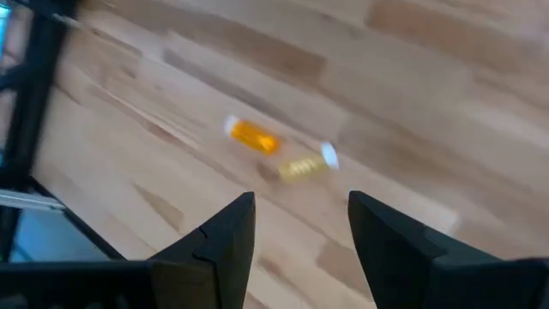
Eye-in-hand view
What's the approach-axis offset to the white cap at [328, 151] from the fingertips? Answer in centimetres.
20.0

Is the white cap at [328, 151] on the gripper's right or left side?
right

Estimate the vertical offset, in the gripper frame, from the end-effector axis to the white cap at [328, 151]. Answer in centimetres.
5.2 down

